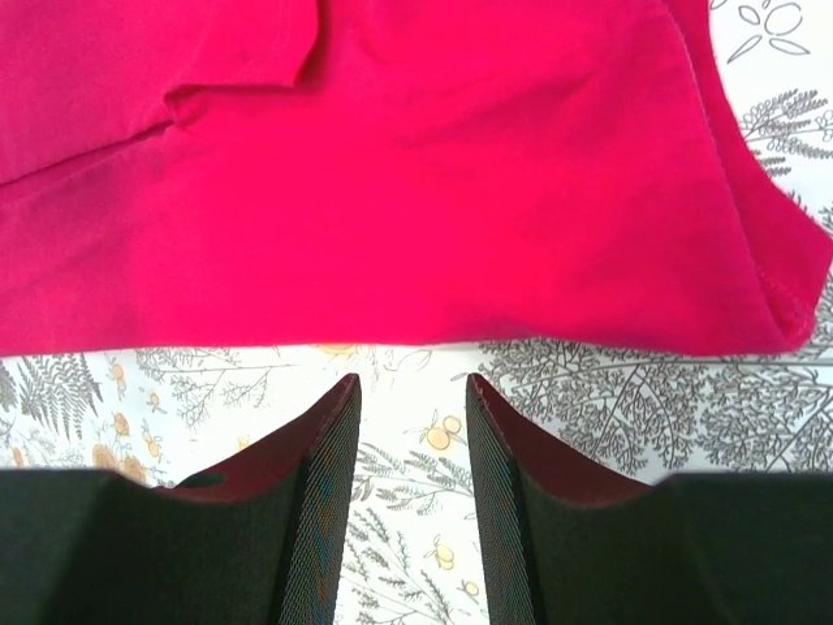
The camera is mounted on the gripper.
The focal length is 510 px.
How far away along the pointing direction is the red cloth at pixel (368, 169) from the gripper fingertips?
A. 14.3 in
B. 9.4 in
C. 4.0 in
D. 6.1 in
C.
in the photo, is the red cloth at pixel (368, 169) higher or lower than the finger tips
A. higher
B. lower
A.
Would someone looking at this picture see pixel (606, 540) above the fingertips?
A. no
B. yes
A.
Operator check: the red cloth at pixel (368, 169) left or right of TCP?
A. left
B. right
A.
